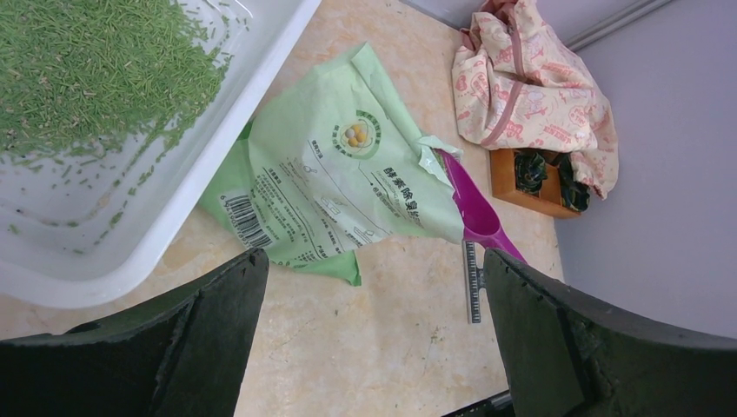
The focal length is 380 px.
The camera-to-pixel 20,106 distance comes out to 32.6 cm.
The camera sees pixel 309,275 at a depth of 46.6 cm.
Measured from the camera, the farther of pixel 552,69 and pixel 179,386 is pixel 552,69.
